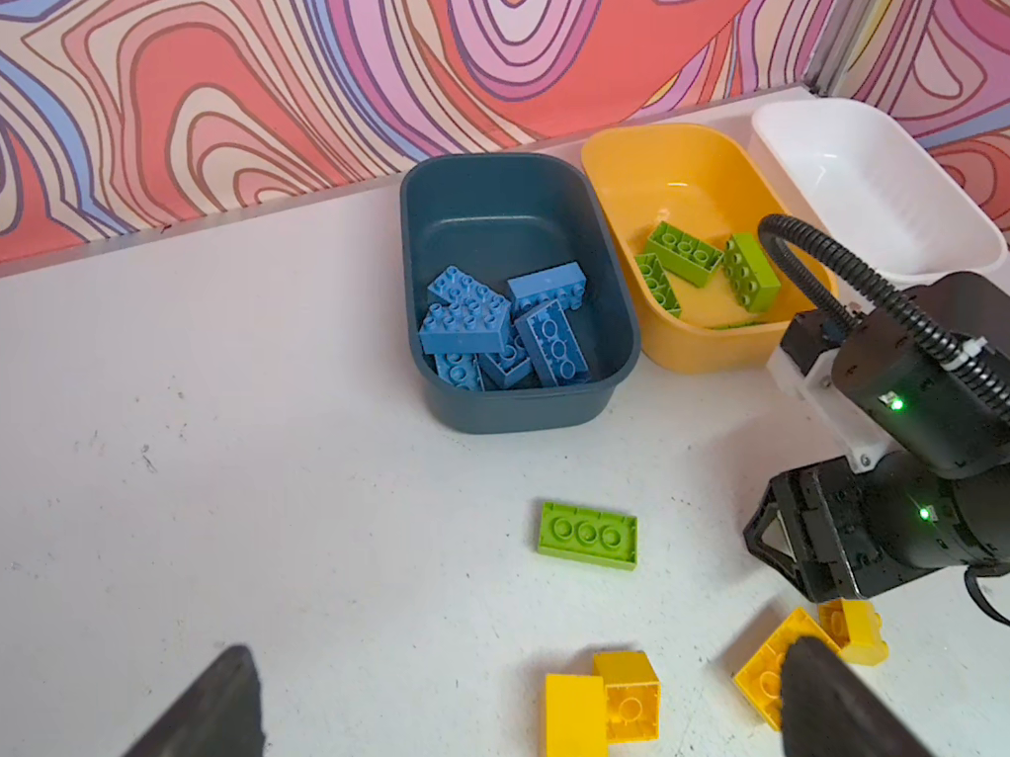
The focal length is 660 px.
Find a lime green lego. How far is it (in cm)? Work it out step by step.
Position in the image: (596, 536)
Edges: (540, 528), (636, 544)
Apparent size = √((636 - 540)² + (544 - 528)²) = 97 px
Physical size ≈ 6.4 cm
Distance from the camera = focal length · physical size / apparent size = 660 · 6.4 / 97 = 43.5 cm
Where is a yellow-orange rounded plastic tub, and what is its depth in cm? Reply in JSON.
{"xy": [675, 174], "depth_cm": 68.0}
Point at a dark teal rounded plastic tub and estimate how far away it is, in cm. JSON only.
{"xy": [503, 214], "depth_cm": 62.6}
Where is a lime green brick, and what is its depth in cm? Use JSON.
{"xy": [754, 281], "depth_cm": 57.4}
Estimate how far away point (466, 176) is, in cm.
59.9
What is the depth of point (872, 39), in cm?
83.4
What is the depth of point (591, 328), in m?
0.548
